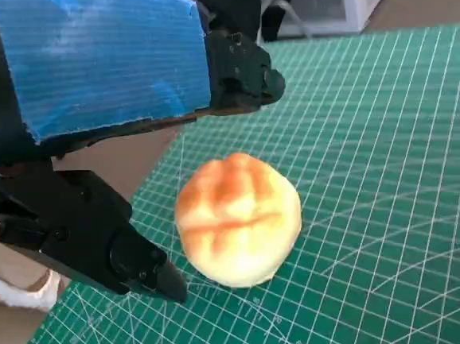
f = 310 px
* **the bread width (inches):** 2.9
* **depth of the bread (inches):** 6.6
